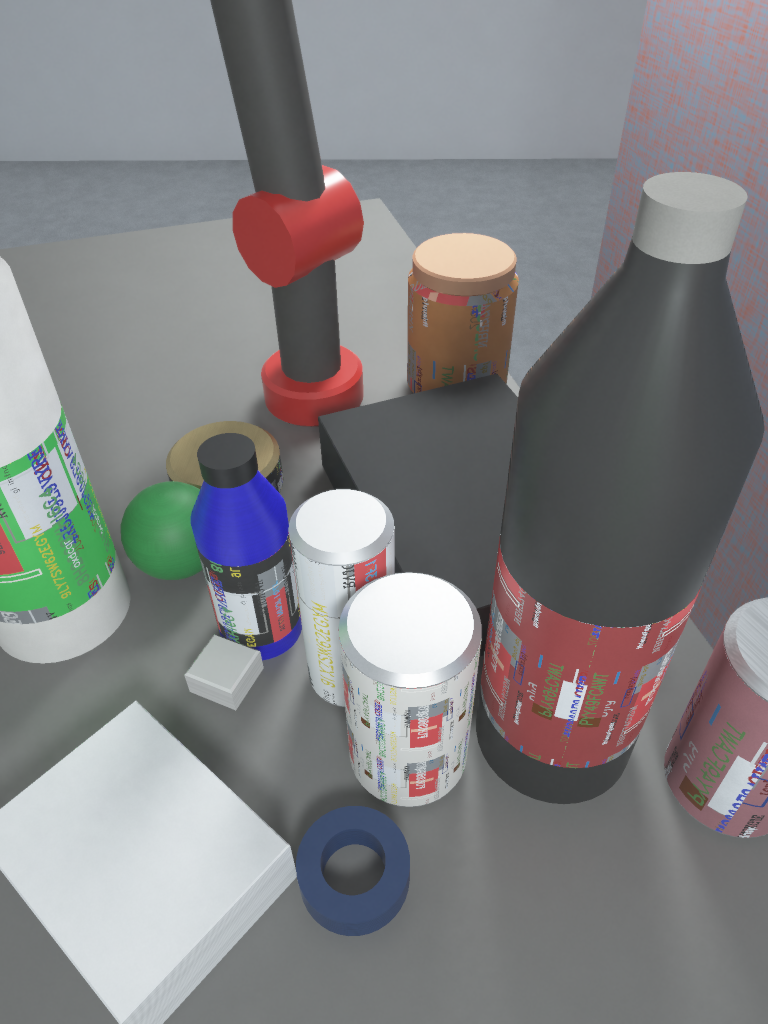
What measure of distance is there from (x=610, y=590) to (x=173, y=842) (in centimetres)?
23.6

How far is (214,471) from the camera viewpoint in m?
0.393

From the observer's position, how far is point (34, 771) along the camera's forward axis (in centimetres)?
43.5

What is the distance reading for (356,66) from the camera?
3214 millimetres

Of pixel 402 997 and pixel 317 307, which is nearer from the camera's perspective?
pixel 402 997

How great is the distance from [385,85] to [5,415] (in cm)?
338.2

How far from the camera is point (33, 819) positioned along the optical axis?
0.375m

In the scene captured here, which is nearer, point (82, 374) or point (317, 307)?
point (317, 307)

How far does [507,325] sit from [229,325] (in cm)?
29.9

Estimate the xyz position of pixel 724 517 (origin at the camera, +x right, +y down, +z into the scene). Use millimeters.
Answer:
(124, 2, 283)

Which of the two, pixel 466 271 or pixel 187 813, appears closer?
pixel 187 813

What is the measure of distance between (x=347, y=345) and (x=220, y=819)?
0.488 meters

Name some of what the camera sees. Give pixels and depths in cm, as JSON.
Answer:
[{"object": "can", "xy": [334, 571], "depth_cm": 37.3}, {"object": "jar", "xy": [460, 310], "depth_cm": 59.8}]

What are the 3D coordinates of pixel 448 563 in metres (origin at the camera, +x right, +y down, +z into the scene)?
(0.040, 0.032, 0.476)

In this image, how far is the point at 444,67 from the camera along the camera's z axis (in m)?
3.207

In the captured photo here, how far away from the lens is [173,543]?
49.2 cm

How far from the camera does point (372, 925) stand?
36.6 cm

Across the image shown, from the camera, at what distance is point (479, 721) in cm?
43.4
